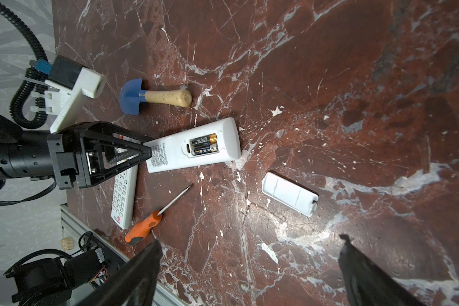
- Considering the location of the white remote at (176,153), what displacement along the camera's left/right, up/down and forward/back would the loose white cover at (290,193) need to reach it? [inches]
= left by 6; up by 2; forward by 2
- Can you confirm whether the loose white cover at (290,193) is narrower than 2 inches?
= Yes.
